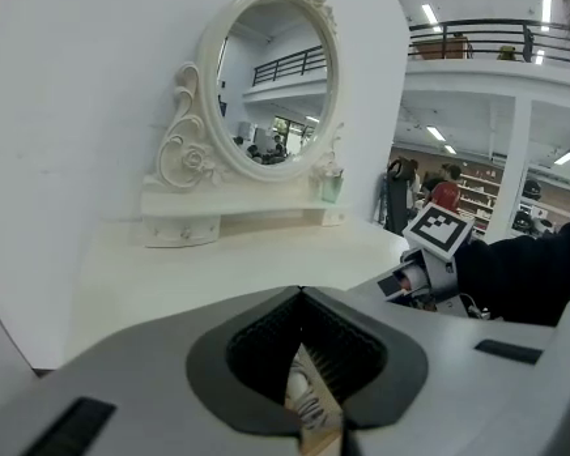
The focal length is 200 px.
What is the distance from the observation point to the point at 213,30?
1.072 feet

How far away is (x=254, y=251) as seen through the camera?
0.486 m

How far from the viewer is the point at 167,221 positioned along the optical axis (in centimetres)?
38.2

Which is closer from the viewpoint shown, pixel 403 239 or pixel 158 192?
pixel 158 192

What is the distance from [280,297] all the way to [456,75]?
3333mm

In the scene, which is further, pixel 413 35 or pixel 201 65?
pixel 413 35

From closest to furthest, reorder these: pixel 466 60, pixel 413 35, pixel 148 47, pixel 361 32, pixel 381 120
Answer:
pixel 148 47, pixel 361 32, pixel 381 120, pixel 466 60, pixel 413 35

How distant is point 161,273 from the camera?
1.123 ft

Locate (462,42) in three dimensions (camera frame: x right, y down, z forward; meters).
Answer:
(2.622, -2.667, 1.402)

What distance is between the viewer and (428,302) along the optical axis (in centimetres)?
18.8

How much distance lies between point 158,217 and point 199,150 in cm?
19.7

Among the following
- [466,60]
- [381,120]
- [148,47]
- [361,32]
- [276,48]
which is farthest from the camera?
[466,60]

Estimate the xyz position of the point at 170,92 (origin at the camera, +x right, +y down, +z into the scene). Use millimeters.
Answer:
(-290, -315, 378)

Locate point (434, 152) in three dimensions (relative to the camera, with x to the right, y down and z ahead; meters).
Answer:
(3.679, -1.754, 3.774)

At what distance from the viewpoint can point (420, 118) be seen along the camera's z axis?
10.778 ft

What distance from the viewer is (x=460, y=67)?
1.407m

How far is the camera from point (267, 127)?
1.885 ft

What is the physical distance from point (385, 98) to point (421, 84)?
2249 mm

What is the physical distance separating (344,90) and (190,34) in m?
0.570

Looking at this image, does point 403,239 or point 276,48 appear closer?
point 276,48

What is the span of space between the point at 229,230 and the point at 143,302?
0.305 m

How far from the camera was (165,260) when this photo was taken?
37.7 cm

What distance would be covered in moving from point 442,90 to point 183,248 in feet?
10.870
